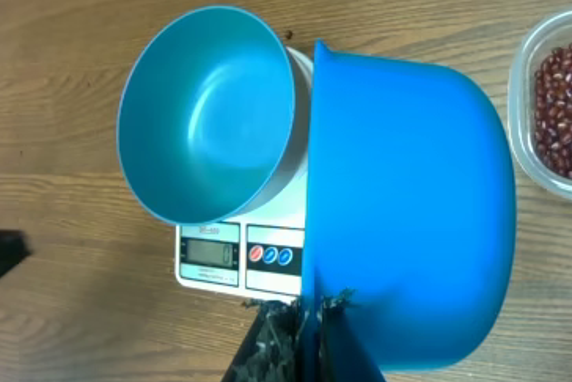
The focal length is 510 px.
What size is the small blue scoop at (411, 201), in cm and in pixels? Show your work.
Actual size ≈ 6.7 cm
Edge pixels: (405, 369), (416, 63)
Apparent size = sqrt((416 - 405)^2 + (369 - 63)^2) = 306 px
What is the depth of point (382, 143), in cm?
10.3
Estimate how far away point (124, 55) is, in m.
0.576
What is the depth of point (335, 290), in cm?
9.4
